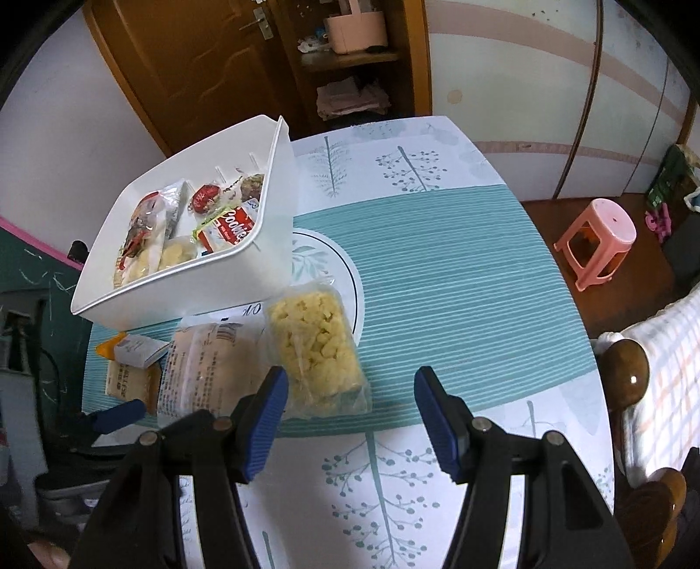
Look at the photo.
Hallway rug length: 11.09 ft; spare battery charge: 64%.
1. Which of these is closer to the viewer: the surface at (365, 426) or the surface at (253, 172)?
The surface at (365, 426), it seems.
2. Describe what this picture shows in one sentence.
A black two-fingered gripper hovers over a covered table with a white bin of packaged food and several more packets beside it, in a room with a pink stool and a wooden door.
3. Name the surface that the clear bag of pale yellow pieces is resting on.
A table with a patterned cover
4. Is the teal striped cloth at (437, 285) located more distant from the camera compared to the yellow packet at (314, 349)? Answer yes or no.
yes
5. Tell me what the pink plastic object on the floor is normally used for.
Sitting on
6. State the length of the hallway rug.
11.09 ft
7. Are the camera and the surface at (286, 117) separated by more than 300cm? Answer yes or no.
no
